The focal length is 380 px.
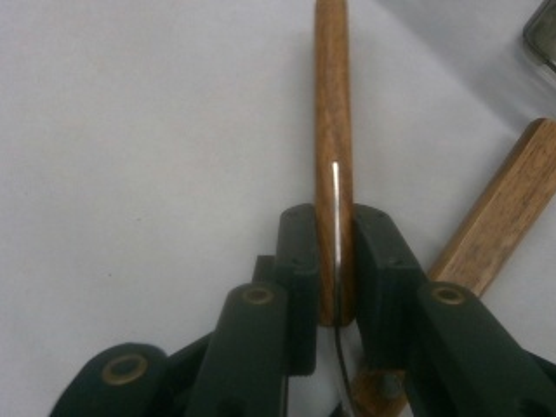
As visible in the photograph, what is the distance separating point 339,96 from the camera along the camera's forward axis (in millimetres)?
91

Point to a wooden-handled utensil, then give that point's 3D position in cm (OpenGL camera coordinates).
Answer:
(332, 112), at (1.3, 2.3, -9.1)

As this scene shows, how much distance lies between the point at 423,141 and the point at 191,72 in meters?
0.083

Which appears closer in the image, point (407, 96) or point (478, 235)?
point (478, 235)

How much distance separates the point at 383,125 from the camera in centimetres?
12.3

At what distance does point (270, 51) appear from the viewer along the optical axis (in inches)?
5.29

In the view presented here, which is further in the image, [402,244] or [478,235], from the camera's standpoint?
[478,235]

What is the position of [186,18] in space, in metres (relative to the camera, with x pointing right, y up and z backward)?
(-0.033, 0.070, -0.141)

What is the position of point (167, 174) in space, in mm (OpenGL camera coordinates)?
(-35, 11, -123)

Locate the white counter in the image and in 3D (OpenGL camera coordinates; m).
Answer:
(105, 131), at (-0.057, 0.026, -0.129)

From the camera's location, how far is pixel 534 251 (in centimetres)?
10.9

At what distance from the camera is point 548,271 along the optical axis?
0.107 m

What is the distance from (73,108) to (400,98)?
0.111 metres

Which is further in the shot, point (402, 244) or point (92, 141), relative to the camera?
point (92, 141)

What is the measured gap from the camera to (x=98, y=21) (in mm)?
142

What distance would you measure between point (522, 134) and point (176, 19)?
125 millimetres

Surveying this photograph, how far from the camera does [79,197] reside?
0.403ft

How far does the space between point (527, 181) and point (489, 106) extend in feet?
0.112

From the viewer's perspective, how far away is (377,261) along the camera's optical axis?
0.071 metres
